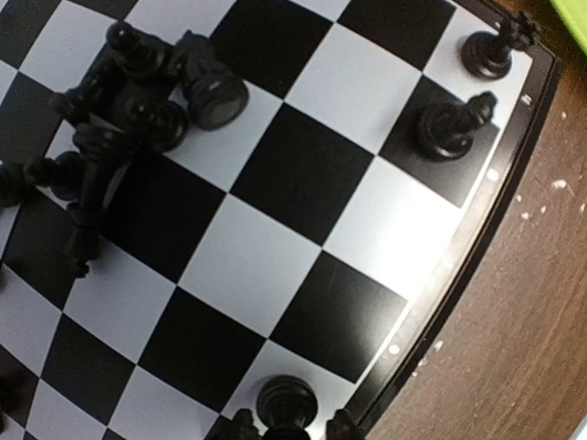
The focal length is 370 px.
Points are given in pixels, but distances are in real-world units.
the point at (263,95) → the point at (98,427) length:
0.127 m
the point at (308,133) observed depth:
0.106 m
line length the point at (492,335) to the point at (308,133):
0.101 m
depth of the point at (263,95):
0.106 m
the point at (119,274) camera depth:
0.106 m
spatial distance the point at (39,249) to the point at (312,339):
0.096 m
